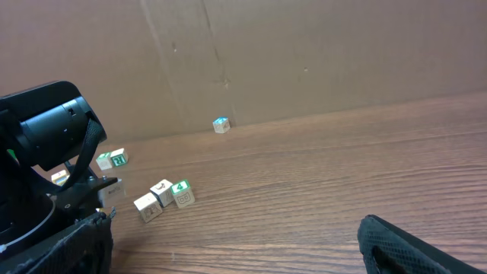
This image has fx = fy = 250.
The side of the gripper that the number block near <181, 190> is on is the left.
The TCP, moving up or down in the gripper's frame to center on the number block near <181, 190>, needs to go 7 inches down.
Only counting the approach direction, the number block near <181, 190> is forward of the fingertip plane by 10 inches.
